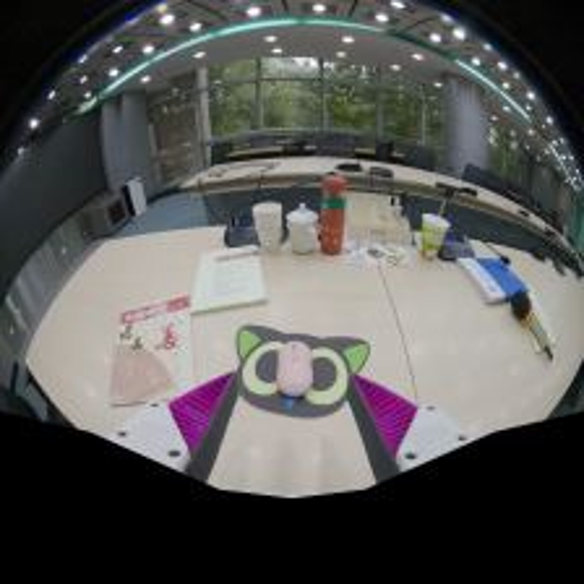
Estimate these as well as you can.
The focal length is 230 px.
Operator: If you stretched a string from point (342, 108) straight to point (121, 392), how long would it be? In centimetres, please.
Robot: The distance is about 555.9 cm.
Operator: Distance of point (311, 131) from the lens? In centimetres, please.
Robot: Its depth is about 401.6 cm.
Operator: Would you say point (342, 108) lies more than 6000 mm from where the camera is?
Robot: No.
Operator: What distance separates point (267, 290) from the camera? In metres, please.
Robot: Its depth is about 0.541 m.
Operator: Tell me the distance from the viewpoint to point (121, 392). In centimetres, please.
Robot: Its depth is about 31.8 cm.
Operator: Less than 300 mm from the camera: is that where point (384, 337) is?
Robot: No.
